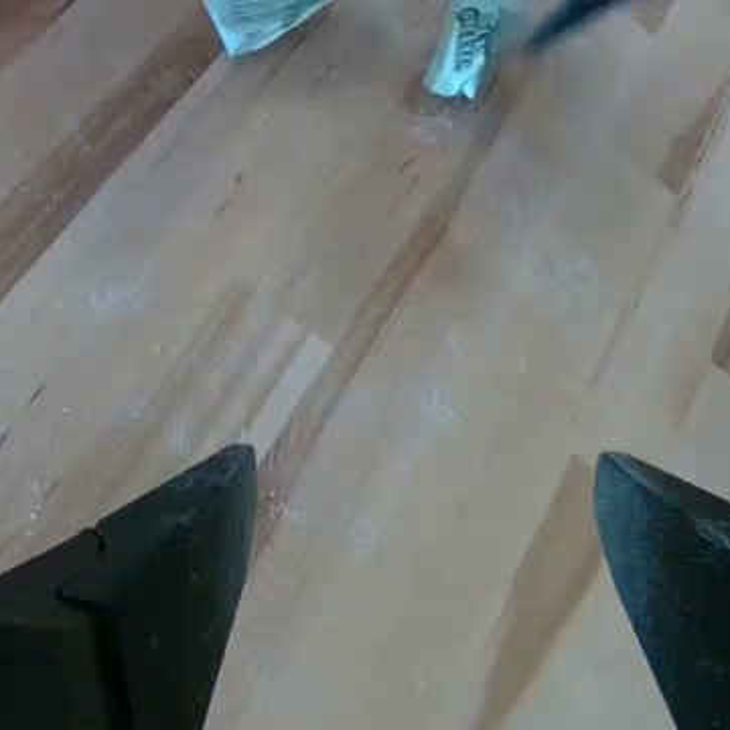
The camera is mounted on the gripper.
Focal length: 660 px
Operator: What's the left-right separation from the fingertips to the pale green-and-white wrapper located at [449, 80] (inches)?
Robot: 0.6 inches right.
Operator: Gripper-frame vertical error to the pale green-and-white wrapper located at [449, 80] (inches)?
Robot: 2.9 inches up.
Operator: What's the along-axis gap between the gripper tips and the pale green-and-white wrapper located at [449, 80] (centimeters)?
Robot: Approximately 17.0 centimeters.
